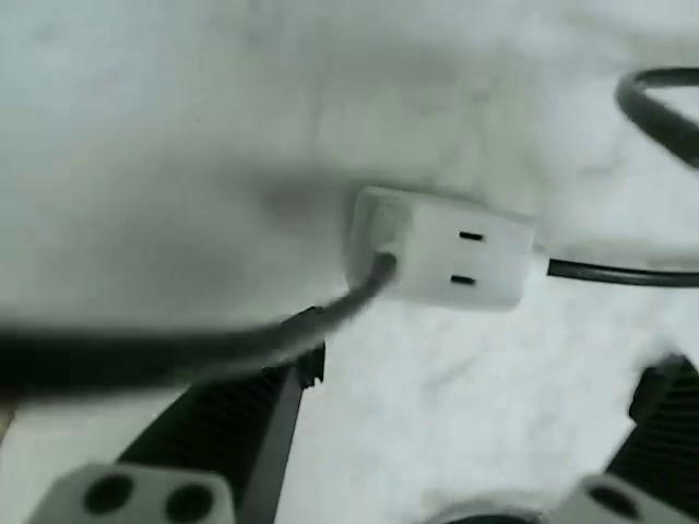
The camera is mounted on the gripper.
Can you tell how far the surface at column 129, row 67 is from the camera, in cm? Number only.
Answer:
14.2
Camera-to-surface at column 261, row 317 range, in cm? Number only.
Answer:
15.3
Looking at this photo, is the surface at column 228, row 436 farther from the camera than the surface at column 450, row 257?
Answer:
nope
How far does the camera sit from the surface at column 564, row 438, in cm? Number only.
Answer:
16.4
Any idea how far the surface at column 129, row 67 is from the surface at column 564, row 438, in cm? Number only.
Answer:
17.7
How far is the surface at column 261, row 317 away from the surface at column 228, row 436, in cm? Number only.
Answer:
6.6
